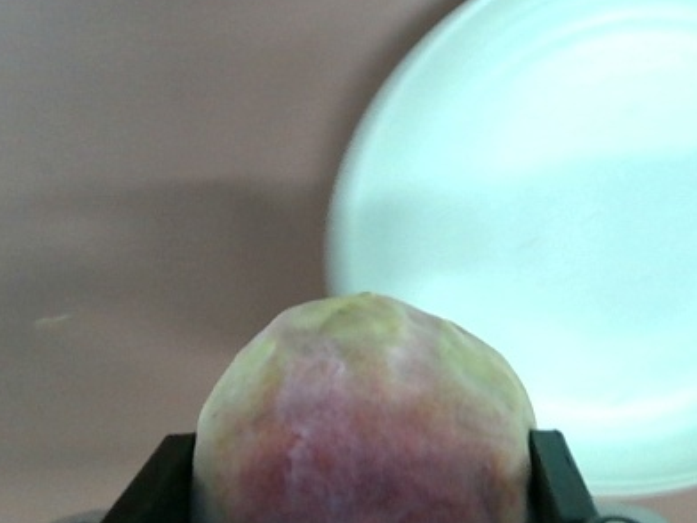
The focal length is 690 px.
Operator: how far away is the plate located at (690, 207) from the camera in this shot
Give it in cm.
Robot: About 24.5 centimetres
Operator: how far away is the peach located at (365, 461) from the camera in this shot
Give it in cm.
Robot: About 13.5 centimetres
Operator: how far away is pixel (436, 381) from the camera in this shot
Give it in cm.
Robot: About 14.4 centimetres
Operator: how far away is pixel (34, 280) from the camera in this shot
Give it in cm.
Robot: About 28.6 centimetres
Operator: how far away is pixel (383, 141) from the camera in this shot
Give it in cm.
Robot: About 23.3 centimetres
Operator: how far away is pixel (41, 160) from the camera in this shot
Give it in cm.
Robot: About 26.3 centimetres
